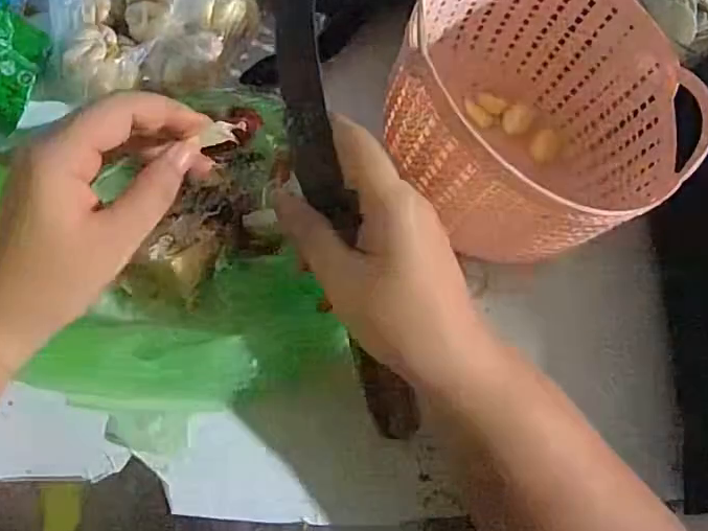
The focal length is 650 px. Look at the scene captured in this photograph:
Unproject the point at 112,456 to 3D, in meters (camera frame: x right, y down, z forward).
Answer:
(-0.124, 0.105, 0.315)

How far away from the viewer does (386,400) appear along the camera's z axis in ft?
1.115

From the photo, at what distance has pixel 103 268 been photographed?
262mm

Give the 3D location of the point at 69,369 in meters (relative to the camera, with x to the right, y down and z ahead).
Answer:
(-0.146, 0.058, 0.310)

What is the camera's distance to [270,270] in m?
0.361

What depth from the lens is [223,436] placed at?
33.3 centimetres

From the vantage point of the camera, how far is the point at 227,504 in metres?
0.324

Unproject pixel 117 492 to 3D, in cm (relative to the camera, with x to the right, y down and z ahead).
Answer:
(-12.1, 12.5, 31.2)

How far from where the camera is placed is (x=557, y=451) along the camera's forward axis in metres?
0.307

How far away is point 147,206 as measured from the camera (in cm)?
26.9

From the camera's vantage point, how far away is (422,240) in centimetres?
29.7

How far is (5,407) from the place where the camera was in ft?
1.014
